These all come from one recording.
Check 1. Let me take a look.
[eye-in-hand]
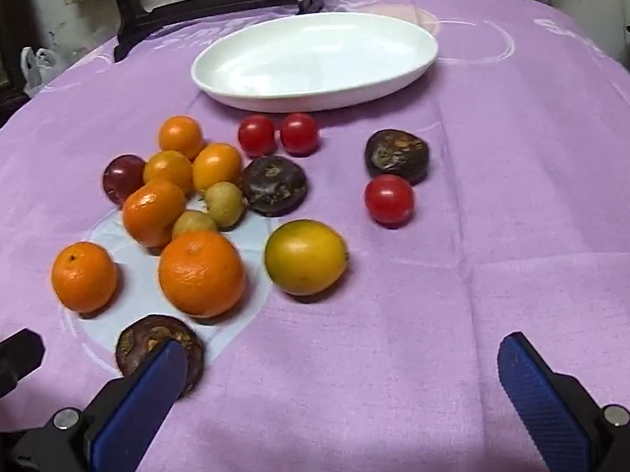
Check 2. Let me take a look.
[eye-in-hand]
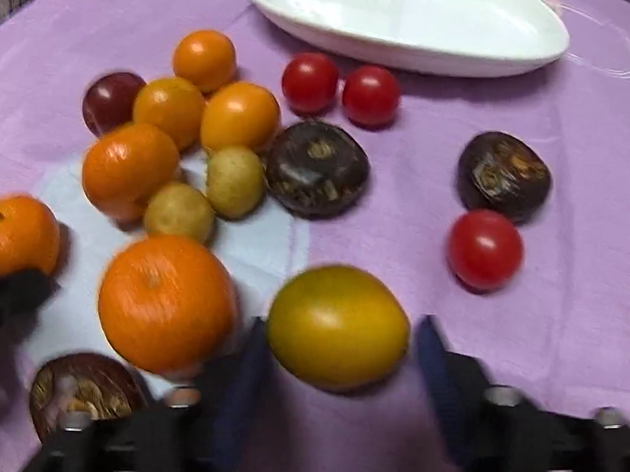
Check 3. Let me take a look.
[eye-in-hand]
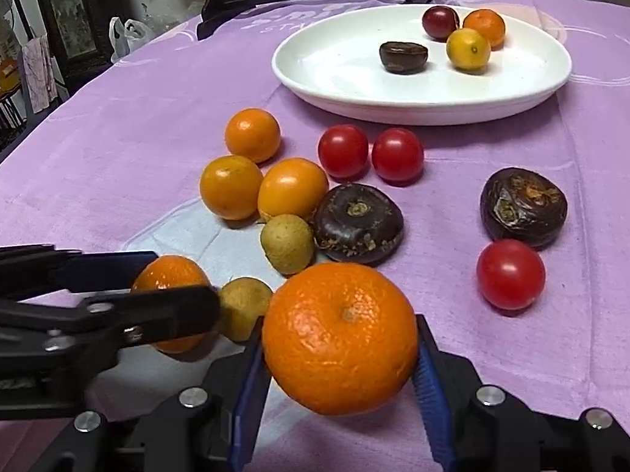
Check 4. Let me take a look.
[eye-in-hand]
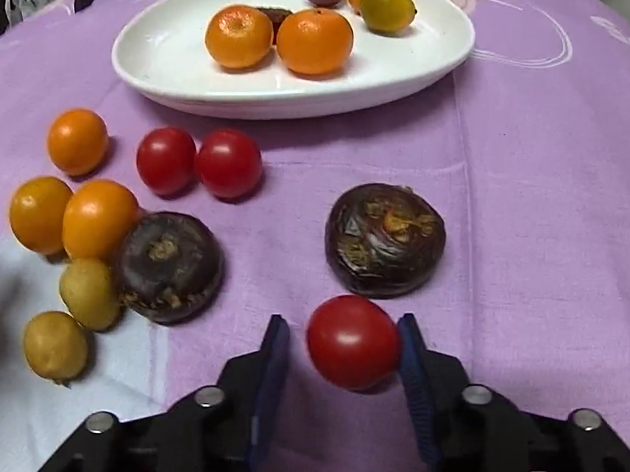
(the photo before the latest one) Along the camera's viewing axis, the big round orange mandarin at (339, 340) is 3.6 inches out.
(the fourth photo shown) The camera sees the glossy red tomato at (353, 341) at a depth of 4.2 inches.
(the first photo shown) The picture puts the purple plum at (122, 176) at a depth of 9.2 inches.
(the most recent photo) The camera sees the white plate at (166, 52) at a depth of 9.4 inches.
